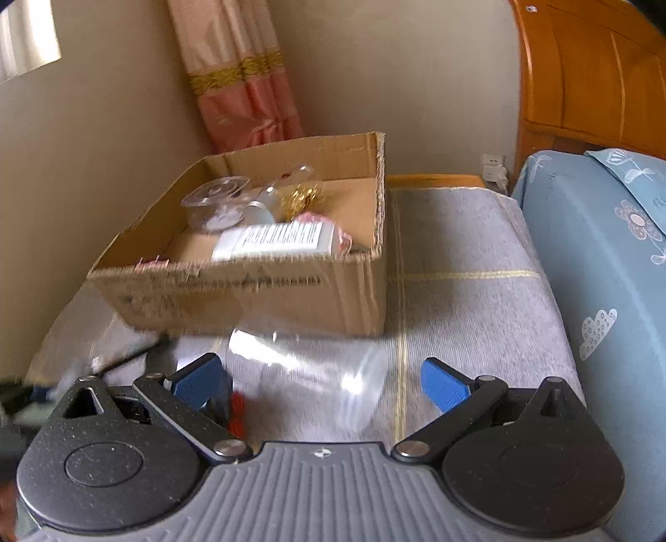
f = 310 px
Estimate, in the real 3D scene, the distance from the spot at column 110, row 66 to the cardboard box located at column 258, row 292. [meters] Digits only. 0.602
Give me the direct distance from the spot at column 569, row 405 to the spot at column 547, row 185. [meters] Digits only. 0.772
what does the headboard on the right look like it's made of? wood, it seems
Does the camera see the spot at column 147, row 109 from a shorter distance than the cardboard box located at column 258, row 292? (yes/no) no
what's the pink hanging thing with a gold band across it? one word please curtain
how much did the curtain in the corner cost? can't tell from a photo
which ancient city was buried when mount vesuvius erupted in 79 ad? pompeii was buried by that eruption, along with nearby towns like herculaneum.
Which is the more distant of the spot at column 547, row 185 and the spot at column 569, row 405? spot at column 547, row 185
